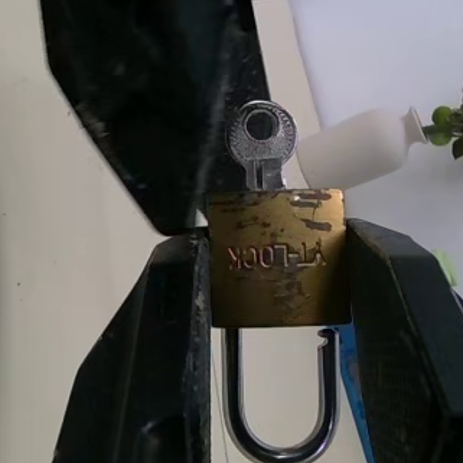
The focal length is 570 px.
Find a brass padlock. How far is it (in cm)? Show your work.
Location: (277, 240)
Edge pixels: (275, 191), (281, 325)
Size in the image = sqrt((281 - 275)^2 + (325 - 191)^2) = 134 px
Real size: about 2.3 cm
Depth = focal length * real size / size in the image = 570 * 2.3 / 134 = 9.8 cm
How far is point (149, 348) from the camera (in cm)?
6.8
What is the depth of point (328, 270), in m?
0.096
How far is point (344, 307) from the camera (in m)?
0.095
